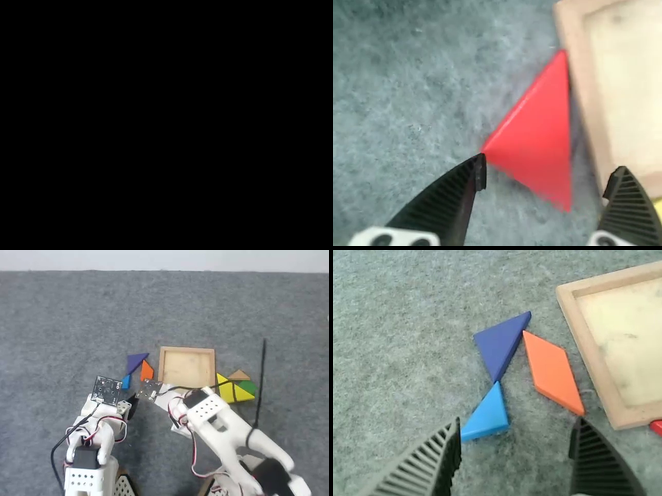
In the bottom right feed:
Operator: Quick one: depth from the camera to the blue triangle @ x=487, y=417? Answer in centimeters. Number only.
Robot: 17.9
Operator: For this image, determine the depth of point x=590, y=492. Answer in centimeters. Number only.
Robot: 8.5
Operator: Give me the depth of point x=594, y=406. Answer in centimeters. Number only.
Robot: 18.2
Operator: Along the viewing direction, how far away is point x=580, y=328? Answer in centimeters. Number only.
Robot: 21.2
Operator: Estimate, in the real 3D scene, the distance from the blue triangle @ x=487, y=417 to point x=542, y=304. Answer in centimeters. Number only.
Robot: 10.7
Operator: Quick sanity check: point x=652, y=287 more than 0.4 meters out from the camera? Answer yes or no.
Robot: no
